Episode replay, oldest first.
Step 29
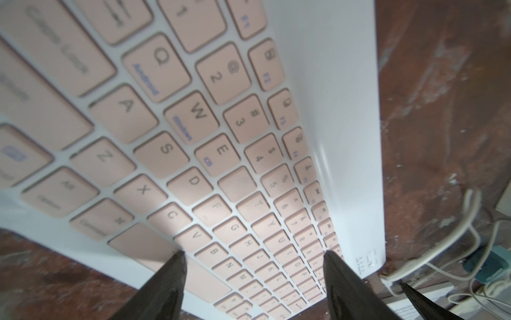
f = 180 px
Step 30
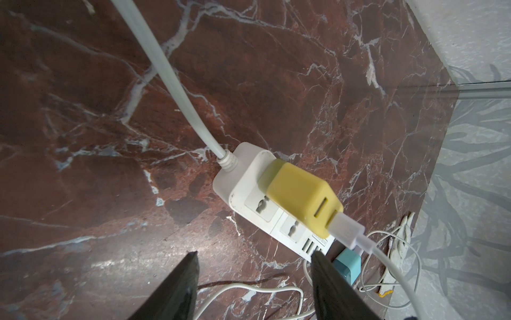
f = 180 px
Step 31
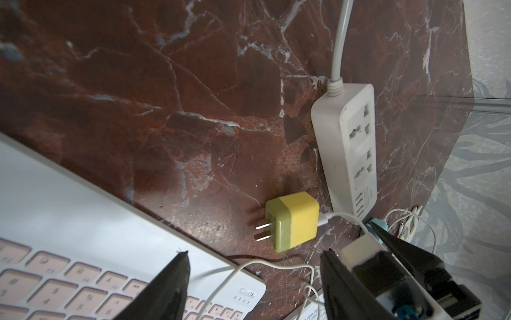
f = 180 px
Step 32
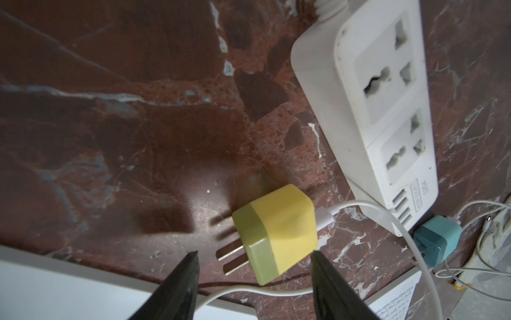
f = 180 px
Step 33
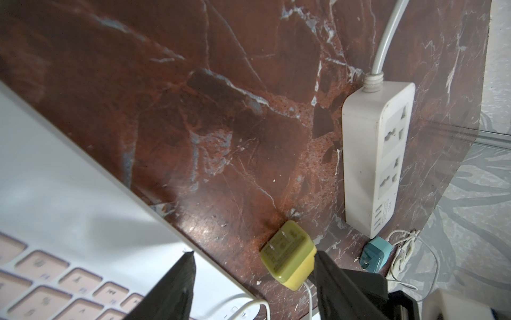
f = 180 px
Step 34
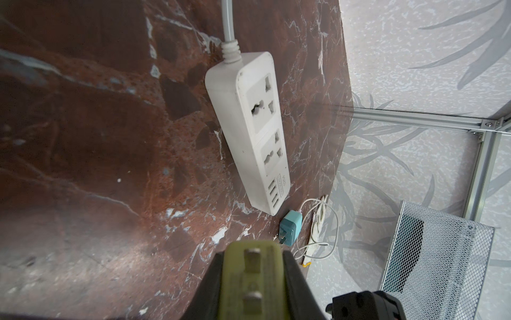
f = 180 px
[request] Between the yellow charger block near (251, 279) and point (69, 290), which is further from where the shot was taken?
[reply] point (69, 290)
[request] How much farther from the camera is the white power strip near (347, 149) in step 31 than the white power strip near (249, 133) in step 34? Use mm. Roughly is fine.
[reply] 25 millimetres
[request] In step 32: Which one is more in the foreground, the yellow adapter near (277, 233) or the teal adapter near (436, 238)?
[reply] the yellow adapter
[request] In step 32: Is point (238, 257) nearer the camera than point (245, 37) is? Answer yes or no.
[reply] no
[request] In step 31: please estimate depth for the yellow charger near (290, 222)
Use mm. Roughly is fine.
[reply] roughly 155 millimetres
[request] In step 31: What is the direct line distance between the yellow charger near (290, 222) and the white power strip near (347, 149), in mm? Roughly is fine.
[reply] roughly 80 millimetres
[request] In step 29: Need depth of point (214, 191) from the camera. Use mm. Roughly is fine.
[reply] roughly 81 millimetres
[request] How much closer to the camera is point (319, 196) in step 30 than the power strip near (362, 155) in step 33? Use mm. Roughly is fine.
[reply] 56 millimetres
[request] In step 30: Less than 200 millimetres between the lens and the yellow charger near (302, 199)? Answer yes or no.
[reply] yes
